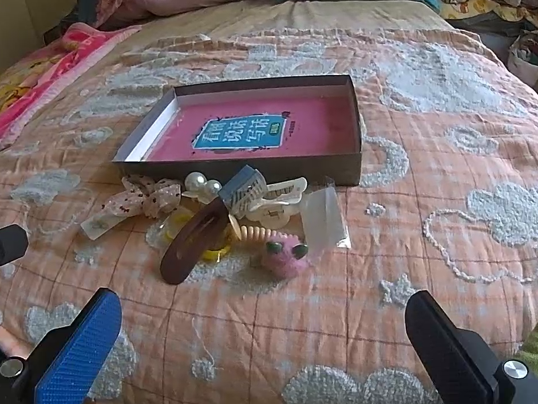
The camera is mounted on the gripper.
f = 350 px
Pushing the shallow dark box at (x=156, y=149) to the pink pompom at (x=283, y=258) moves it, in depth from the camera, closer
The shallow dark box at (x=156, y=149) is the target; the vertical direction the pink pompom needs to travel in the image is up.
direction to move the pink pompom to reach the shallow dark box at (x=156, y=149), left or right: left
